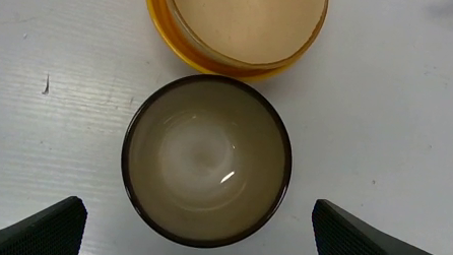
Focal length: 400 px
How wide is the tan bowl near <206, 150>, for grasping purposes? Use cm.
It's about 11.1 cm across.
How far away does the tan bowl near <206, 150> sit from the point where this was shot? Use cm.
30.7 cm or so.
